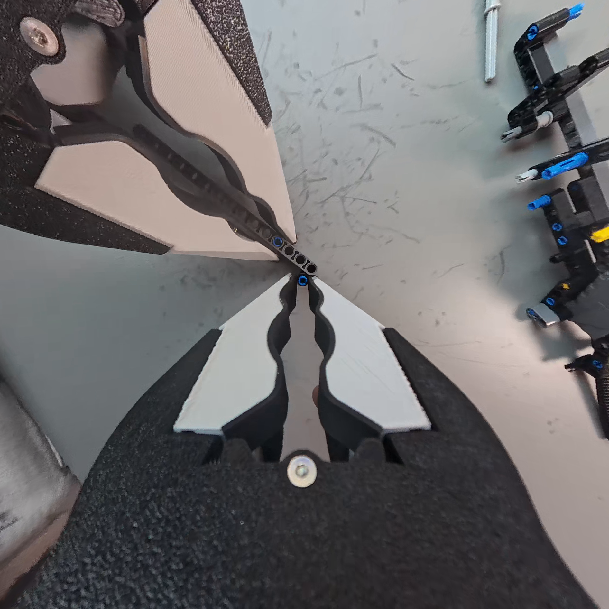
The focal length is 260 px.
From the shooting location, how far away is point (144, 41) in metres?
0.068

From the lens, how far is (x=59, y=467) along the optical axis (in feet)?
0.579

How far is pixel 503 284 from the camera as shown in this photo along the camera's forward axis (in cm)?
16.5

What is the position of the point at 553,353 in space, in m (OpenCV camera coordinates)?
(0.166, 0.033, 0.173)

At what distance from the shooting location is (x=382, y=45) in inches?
5.55

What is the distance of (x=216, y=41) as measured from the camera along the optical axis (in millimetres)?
75

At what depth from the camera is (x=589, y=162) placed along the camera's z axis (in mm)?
115

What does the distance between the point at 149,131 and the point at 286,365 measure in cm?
15.6

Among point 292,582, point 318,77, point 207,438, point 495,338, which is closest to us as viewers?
point 292,582

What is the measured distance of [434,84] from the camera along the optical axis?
0.474ft

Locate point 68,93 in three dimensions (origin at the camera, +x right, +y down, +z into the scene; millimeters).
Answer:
(-73, -65, 80)

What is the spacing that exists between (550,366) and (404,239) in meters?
0.134

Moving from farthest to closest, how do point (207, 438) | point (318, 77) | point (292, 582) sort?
point (318, 77), point (207, 438), point (292, 582)

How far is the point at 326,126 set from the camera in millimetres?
148

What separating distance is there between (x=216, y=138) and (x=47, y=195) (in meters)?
0.053

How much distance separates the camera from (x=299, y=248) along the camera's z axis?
0.159 meters

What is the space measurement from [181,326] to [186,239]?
79 millimetres

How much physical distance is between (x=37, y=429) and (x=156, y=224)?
0.184m

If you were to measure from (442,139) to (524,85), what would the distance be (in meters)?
0.052

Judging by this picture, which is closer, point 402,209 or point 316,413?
point 402,209

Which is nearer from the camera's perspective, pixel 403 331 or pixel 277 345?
pixel 277 345

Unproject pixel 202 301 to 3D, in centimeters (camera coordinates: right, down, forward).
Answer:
(-6.4, -0.2, 16.4)

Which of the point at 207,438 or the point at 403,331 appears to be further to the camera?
the point at 403,331
